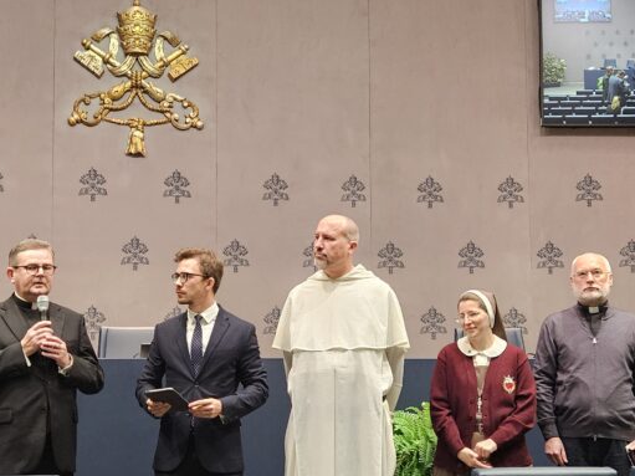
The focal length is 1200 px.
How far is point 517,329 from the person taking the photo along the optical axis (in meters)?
8.20

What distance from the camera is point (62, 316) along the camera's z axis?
4864mm

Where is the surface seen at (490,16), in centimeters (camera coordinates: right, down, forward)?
(133, -171, 936)

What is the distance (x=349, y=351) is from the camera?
5.28 m

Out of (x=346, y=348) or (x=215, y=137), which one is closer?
(x=346, y=348)

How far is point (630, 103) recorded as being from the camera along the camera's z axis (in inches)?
365

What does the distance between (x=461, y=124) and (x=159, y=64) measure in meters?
2.33

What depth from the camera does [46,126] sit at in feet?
28.6

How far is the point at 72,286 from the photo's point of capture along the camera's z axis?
8.58 m

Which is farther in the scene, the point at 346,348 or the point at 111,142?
the point at 111,142

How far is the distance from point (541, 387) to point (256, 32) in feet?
14.9

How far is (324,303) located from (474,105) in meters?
4.30

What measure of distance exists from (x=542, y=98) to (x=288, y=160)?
1.99 metres

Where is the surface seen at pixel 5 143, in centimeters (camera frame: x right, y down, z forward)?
(-225, -68, 861)

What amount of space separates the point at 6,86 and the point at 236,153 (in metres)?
1.74

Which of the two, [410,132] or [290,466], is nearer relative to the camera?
[290,466]

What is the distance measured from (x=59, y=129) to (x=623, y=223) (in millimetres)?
4291

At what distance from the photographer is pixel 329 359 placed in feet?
17.3

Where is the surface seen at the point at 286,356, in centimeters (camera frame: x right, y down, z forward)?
(-14, 54, 551)

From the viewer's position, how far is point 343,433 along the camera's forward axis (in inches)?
206

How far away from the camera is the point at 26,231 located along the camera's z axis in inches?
337
